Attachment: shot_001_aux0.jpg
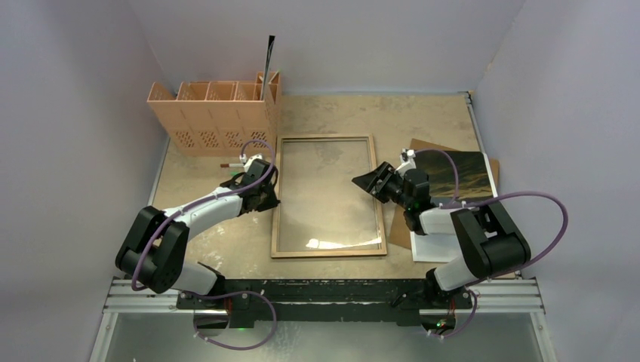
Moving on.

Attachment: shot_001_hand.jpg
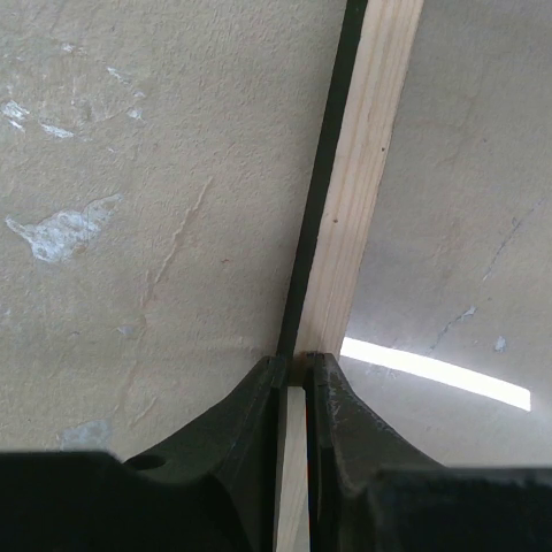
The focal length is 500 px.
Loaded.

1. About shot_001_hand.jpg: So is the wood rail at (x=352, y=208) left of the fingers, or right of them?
right
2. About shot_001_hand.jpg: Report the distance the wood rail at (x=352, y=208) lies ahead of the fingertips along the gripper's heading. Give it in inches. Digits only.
1.0
